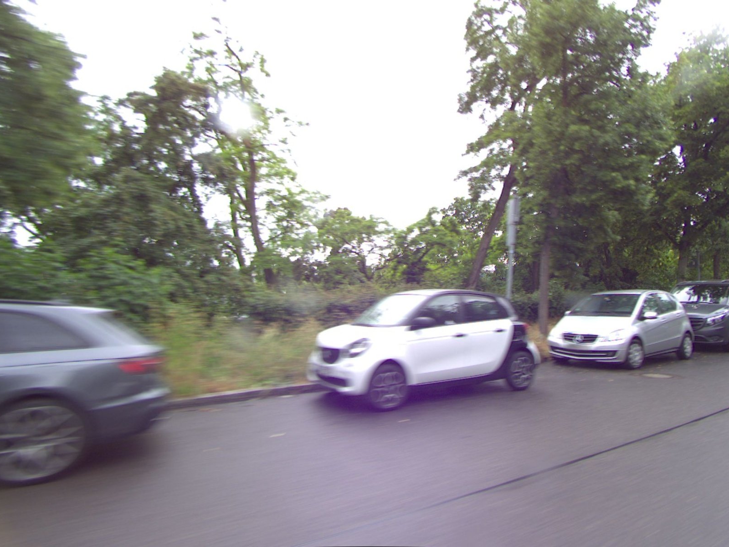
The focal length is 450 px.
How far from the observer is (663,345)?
1008 centimetres

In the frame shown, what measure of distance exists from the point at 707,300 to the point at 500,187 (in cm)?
890

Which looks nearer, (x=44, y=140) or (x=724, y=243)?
(x=44, y=140)

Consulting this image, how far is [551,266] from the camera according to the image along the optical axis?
12904 mm

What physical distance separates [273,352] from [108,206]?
6.23m

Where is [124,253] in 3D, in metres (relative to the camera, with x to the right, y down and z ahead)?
(-5.56, -0.44, 10.51)

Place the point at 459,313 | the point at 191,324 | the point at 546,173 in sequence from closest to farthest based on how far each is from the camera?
the point at 459,313 → the point at 191,324 → the point at 546,173

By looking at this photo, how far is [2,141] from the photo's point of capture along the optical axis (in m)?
6.49

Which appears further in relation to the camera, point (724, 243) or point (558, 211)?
point (724, 243)

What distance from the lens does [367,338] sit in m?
5.74

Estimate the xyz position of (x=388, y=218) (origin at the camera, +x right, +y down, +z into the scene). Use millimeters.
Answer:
(1007, -2196, 18705)

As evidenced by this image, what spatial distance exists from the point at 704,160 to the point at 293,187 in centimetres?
1601

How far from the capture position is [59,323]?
3751 millimetres

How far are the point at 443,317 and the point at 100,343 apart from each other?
13.5 ft

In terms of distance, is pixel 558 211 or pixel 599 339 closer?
pixel 599 339

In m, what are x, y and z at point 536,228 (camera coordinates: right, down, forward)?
(4.78, -1.21, 12.42)

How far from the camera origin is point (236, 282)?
13022mm

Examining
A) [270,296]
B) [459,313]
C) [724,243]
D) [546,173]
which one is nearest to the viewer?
[459,313]

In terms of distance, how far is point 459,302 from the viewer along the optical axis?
262 inches

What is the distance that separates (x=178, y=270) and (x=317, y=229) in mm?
6008

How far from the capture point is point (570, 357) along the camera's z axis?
9.99 m

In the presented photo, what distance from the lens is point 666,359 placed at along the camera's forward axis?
9.61 m

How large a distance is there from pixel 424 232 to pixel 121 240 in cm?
1082
